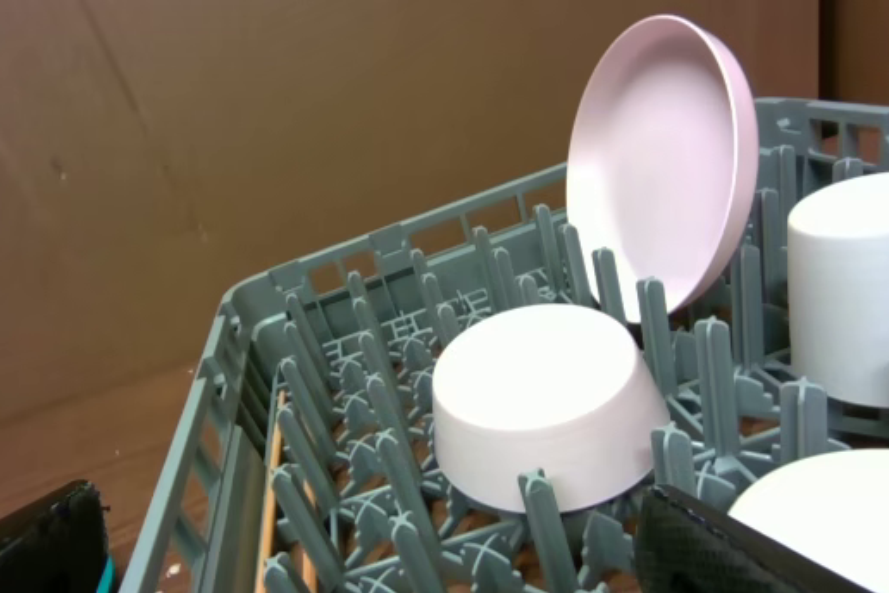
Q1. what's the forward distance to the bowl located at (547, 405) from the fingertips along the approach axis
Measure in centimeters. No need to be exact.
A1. 13 cm

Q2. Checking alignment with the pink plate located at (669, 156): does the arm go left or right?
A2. right

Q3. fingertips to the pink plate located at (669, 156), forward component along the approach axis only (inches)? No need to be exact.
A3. 12 in

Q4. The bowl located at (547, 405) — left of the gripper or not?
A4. no

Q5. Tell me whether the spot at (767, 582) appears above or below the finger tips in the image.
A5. below

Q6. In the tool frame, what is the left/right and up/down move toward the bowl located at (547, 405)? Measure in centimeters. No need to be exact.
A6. 8 cm right / 7 cm down

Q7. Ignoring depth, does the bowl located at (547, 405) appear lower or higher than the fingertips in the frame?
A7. higher

